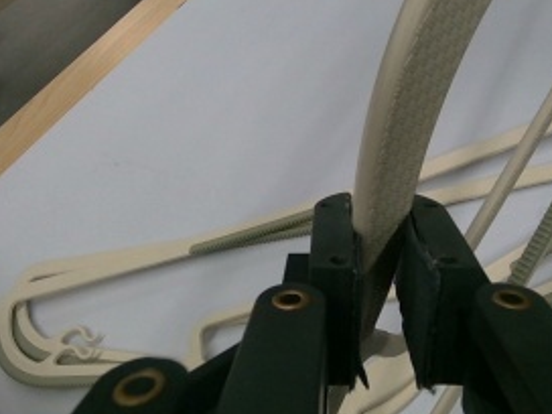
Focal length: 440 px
The depth at the surface at [116, 333] is 28 cm.
Going straight from the surface at [274, 88] to the surface at [354, 19] covers 9 cm.
The real-world distance between the surface at [514, 325] and the surface at [425, 283] is approximately 2 cm.
From the lens, the surface at [425, 283] is about 8 cm away.
From where the picture was taken, the surface at [321, 195] is about 29 cm away.
